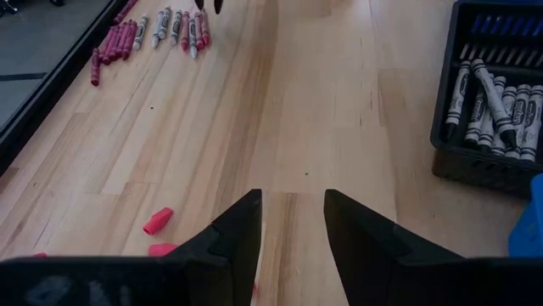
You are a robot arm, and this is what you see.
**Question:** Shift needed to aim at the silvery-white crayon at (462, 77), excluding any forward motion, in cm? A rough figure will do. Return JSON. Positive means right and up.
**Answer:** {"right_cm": 15, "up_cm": 4}

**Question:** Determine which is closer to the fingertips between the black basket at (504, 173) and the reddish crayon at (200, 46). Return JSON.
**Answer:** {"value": "black basket"}

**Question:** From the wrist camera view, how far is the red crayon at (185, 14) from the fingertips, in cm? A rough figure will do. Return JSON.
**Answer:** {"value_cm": 40}

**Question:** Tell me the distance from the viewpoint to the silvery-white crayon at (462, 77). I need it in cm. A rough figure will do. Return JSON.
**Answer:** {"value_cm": 24}

